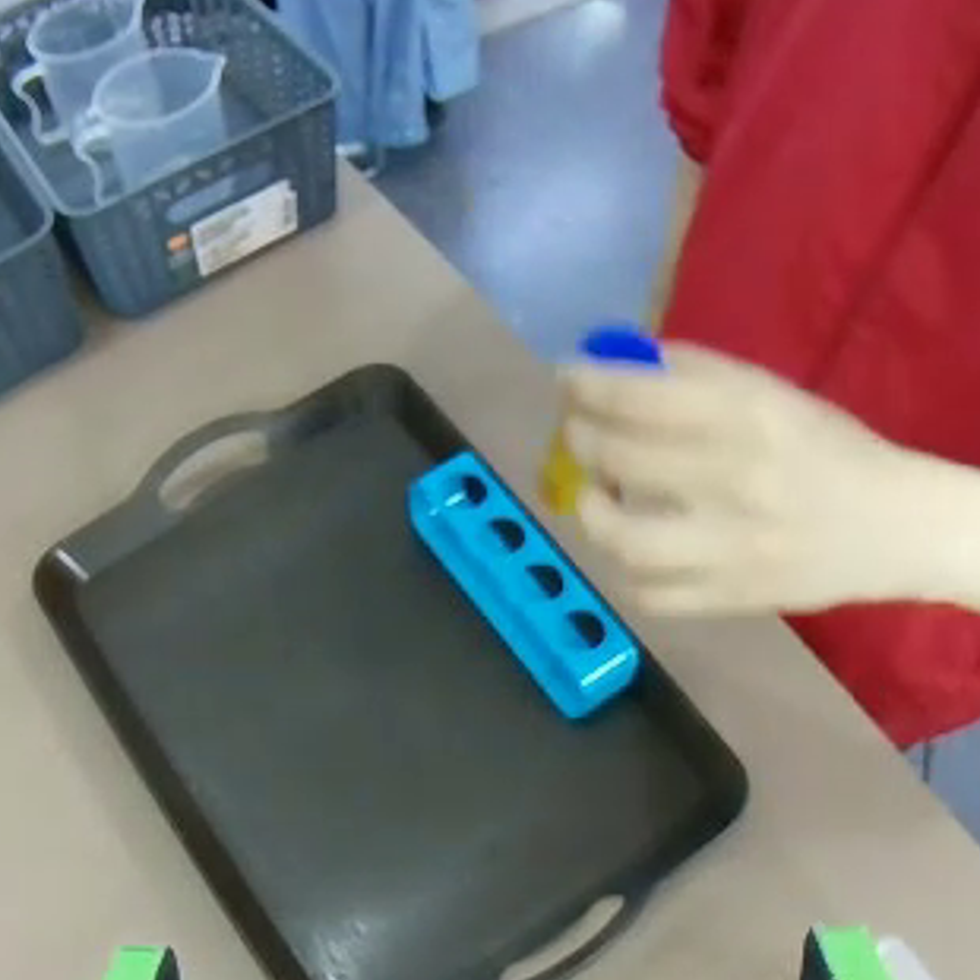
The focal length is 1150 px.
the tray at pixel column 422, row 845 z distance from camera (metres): 0.649
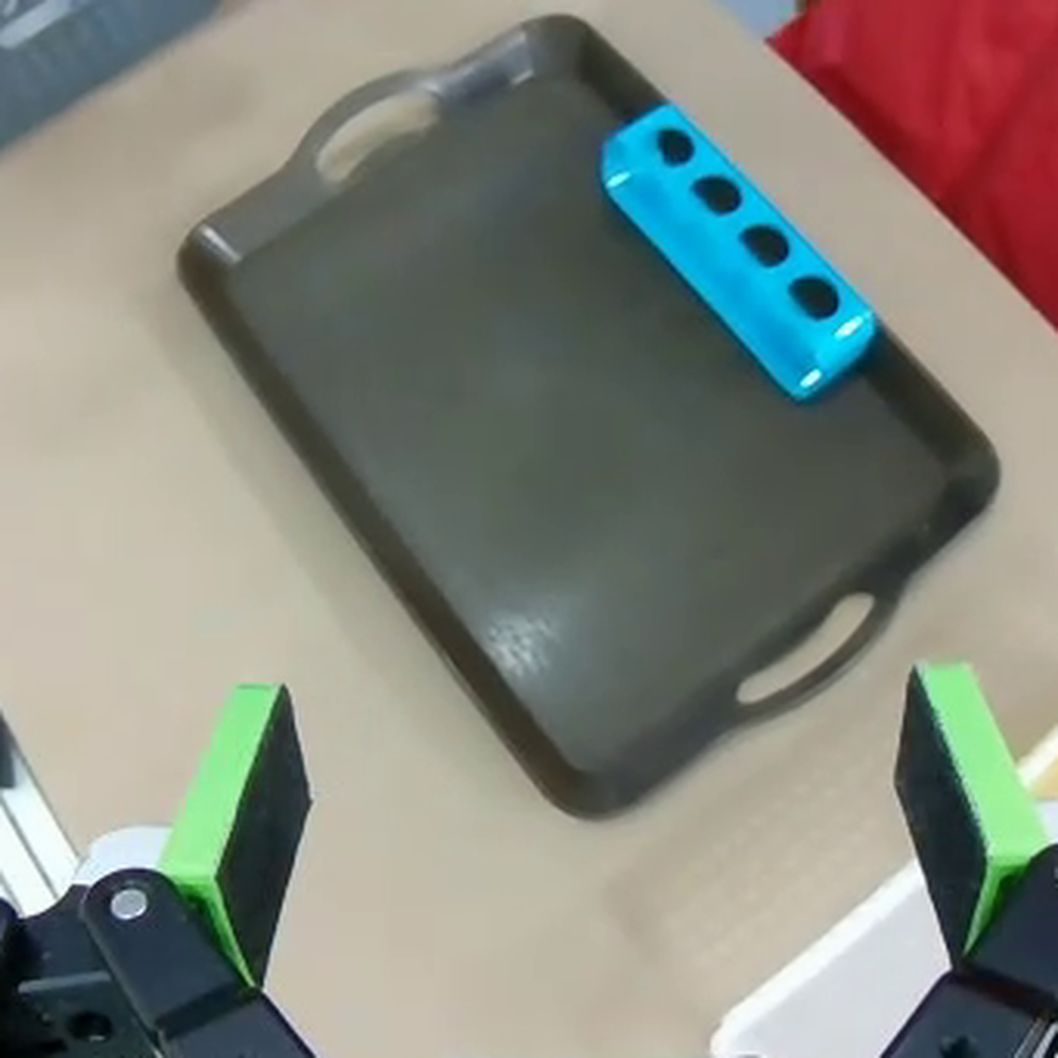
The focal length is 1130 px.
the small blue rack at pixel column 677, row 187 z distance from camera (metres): 0.580
